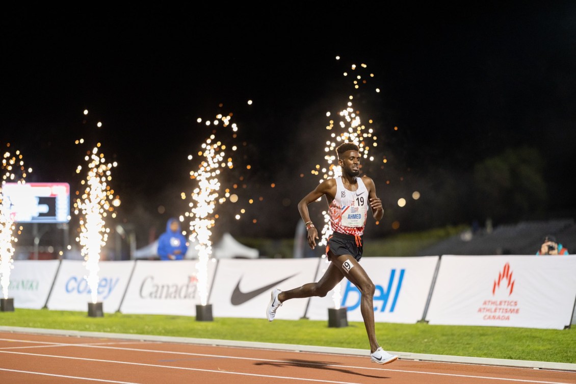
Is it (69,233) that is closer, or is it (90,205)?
(90,205)

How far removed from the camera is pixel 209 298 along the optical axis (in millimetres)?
20391

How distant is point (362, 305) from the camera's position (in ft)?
30.0

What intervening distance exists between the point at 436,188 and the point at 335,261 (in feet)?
148

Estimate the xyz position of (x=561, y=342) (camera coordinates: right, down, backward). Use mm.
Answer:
(4414, 2427, -12719)

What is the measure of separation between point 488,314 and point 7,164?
17494 millimetres

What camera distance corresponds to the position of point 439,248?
43.8 m

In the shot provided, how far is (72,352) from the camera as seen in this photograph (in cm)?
1256

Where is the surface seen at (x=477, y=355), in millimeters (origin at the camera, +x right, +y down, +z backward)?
(2884, 2485, -11969)

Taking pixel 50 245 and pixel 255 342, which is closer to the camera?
pixel 255 342

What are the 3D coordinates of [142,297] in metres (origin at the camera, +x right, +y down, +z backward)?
(-4.00, 2.91, -21.73)

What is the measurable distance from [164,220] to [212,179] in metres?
47.4

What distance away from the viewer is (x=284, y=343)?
1400cm

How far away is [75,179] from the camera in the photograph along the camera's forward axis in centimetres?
4006

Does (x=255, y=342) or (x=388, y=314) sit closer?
(x=255, y=342)

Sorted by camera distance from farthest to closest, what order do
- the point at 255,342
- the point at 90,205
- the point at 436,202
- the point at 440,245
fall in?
the point at 436,202 → the point at 440,245 → the point at 90,205 → the point at 255,342

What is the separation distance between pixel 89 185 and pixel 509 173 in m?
32.9

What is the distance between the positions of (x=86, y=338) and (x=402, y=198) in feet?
134

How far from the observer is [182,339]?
1427 cm

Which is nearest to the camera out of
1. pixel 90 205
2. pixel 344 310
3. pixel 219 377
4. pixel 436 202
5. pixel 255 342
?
pixel 219 377

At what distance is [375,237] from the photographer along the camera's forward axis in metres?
57.1

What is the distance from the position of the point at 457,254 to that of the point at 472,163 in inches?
443

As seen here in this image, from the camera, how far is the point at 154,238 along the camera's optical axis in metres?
58.4
